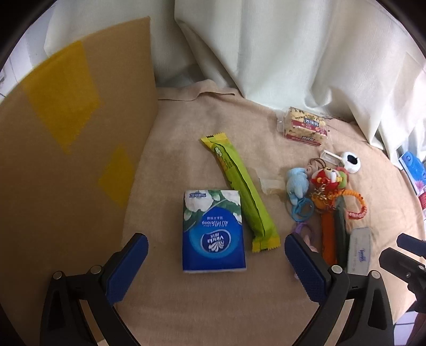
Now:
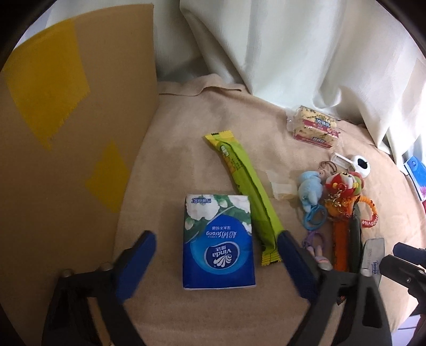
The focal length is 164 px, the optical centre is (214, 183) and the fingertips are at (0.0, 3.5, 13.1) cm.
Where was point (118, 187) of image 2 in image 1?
[124, 186]
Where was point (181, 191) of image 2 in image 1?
[181, 188]
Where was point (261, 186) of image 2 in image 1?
[251, 182]
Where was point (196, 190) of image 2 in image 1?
[193, 187]
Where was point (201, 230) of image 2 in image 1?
[198, 220]
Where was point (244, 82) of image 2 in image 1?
[237, 86]
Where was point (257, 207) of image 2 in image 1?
[247, 201]
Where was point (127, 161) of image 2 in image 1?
[132, 162]
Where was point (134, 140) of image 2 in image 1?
[137, 144]
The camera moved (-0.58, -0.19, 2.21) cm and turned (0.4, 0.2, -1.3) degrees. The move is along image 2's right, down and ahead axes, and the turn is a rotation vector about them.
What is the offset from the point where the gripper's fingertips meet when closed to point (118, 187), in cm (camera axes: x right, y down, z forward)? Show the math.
In image 1: (124, 186)
Lens distortion: too large to triangulate
Estimated depth ~ 13.8 cm
Right of the camera ~ -9.3 cm
Down from the camera ~ 0.3 cm
Offset = (right, down, depth) - fingertips = (-9.3, 0.3, 13.8) - (0.0, 3.5, 13.1) = (-9.3, -3.2, 0.7) cm
Between the fingers? no
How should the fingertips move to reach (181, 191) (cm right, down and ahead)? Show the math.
In image 1: (181, 188)
Lens distortion: small
With the camera's turn undone = (181, 188) rotated by (-0.4, -0.2, 1.3) degrees = (180, 188)
Parallax in y = 188 - 191 = -3 px, too small to triangulate
Estimated depth ~ 15.9 cm
Right of the camera = (x - centre x) * depth / focal length = (181 - 214) * 15.9 / 164 = -3.2 cm
Down from the camera = (y - centre y) * depth / focal length = (191 - 183) * 15.9 / 164 = 0.8 cm
Offset = (right, down, depth) - fingertips = (-3.2, 0.8, 15.9) - (0.0, 3.5, 13.1) = (-3.2, -2.7, 2.8) cm
Between the fingers? no
